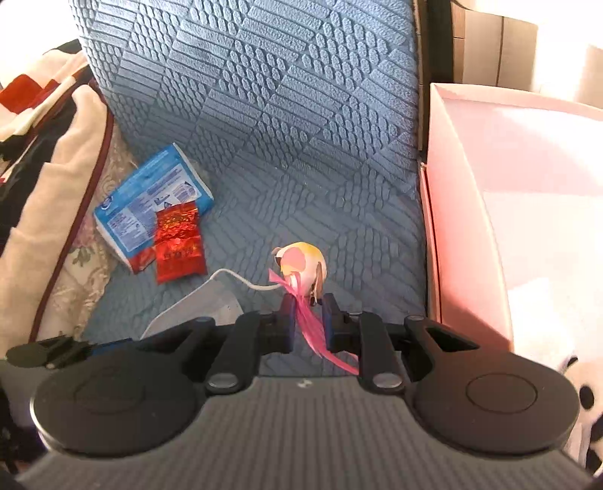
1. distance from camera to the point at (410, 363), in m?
0.075
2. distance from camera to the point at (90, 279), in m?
0.276
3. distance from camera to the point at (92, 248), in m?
0.281
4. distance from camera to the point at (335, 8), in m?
0.168
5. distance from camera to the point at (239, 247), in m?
0.282
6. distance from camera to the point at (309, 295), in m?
0.150
